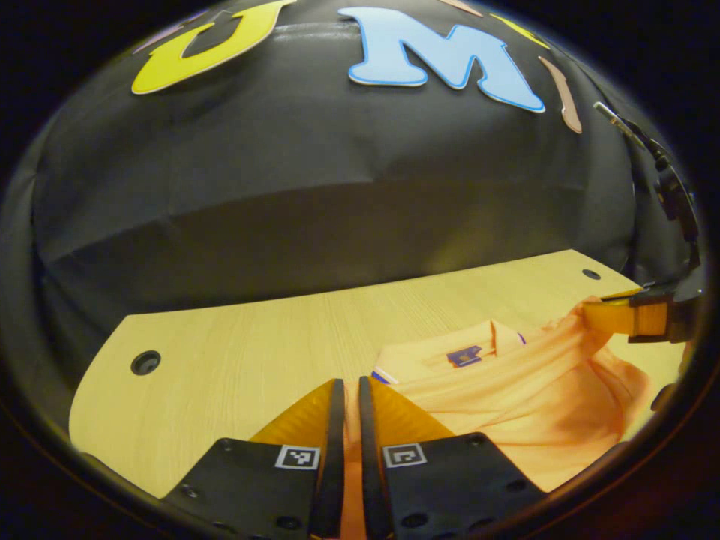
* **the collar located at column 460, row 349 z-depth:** 22.8 cm
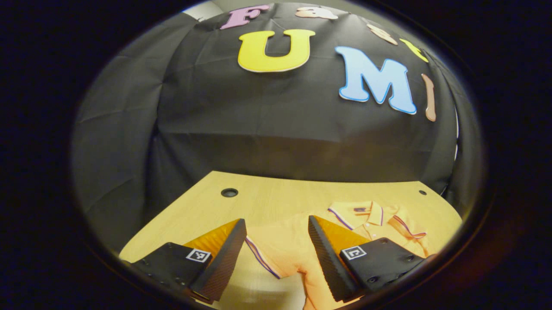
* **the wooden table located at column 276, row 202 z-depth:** 38.7 cm
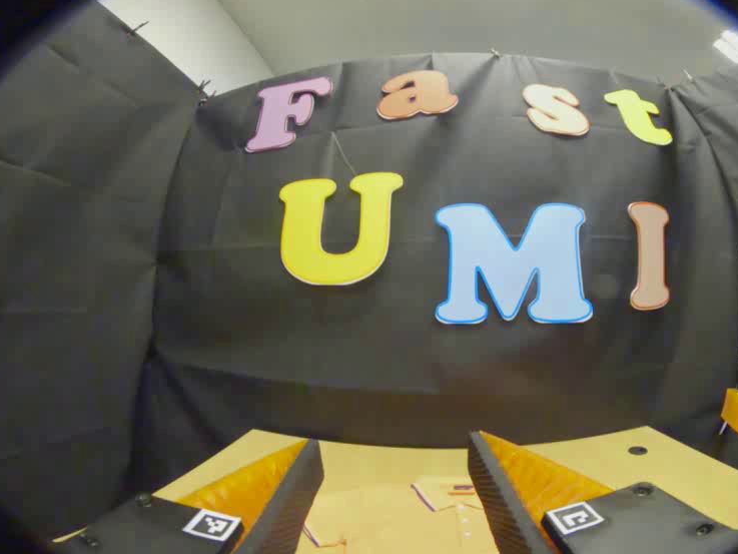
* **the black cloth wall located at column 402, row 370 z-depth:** 77.1 cm
